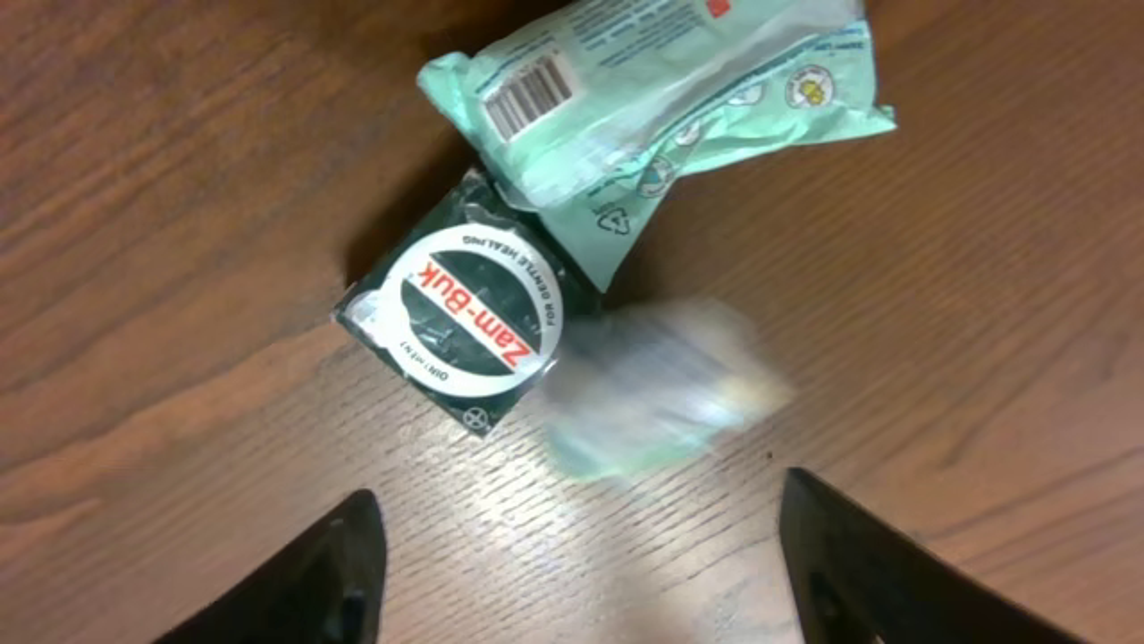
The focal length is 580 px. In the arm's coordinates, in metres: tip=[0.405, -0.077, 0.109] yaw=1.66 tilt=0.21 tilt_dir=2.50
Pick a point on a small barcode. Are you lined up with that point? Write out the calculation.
Small barcode: pixel (533, 92)
Spot straight below the gripper: (529, 361)
Error right in the image ~ 0.003 m
Error up in the image ~ 0.076 m
Image right, in the arm's axes = (cos(yaw), sin(yaw)) = (cos(1.66), sin(1.66)) = (-0.089, 0.996)
Image up, in the arm's axes = (-sin(yaw), cos(yaw)) = (-0.996, -0.089)
Move = error right * image right + error up * image up = 0.003 * (-0.089, 0.996) + 0.076 * (-0.996, -0.089) = (-0.076, -0.004) m
Goal = tip + move = (0.405, -0.077) + (-0.076, -0.004) = (0.329, -0.081) m
Distance to move = sqrt((-0.076)**2 + (-0.004)**2) = 0.076 m
Lined up (within 0.02 m)? 0.076 >= 0.02, so no
